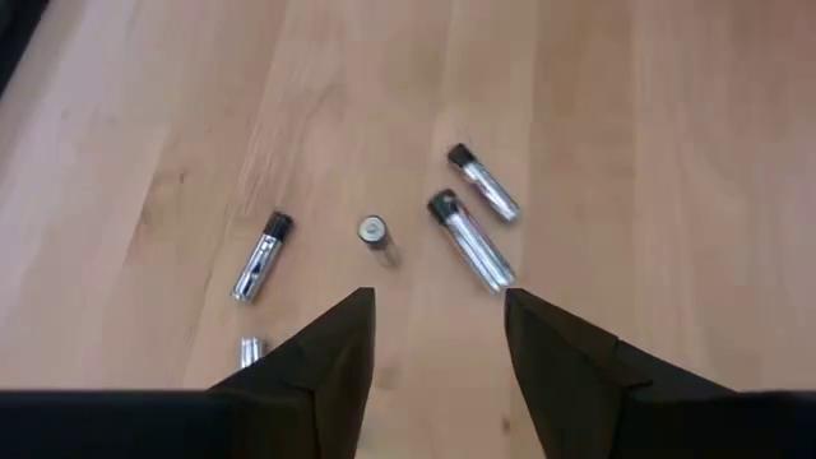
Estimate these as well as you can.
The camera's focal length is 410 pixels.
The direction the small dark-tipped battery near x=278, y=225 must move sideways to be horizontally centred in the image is right.
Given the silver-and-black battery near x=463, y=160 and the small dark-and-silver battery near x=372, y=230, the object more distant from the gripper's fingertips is the silver-and-black battery.
